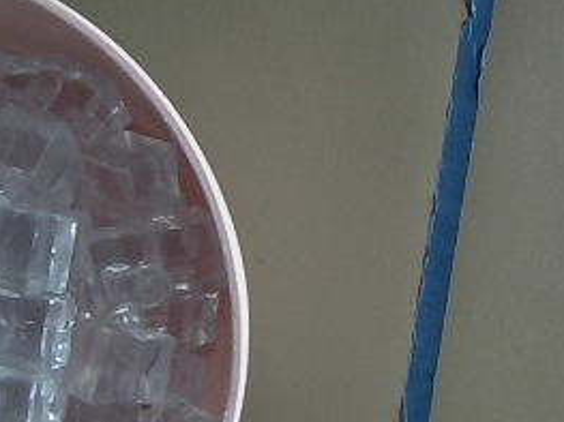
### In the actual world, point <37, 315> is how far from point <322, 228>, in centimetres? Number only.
9.9

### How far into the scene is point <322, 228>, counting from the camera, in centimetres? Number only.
35.2

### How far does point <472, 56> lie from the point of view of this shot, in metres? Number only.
0.343

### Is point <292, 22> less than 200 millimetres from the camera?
No.

